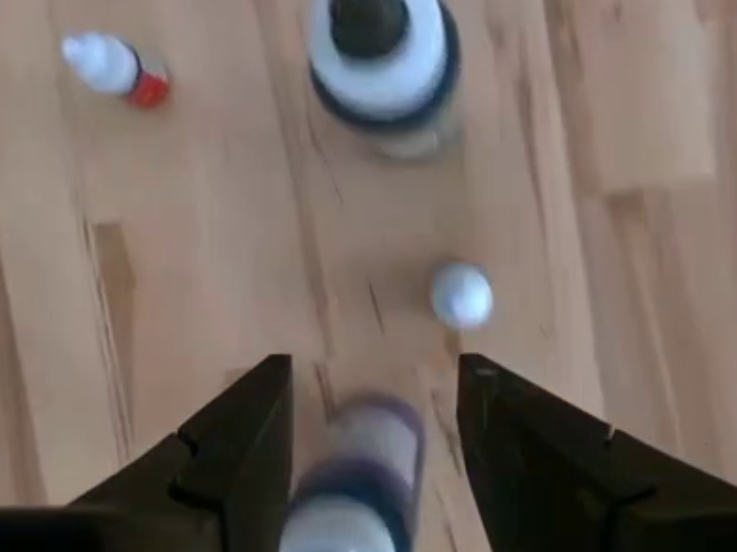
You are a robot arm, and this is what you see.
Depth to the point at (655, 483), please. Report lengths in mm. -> 64 millimeters
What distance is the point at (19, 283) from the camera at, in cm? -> 23.8 centimeters
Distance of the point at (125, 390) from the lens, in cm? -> 23.5 centimeters
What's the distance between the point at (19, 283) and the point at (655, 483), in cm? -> 24.5 centimeters
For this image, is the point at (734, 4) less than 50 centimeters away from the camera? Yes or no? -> yes
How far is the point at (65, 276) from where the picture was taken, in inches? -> 9.2 inches
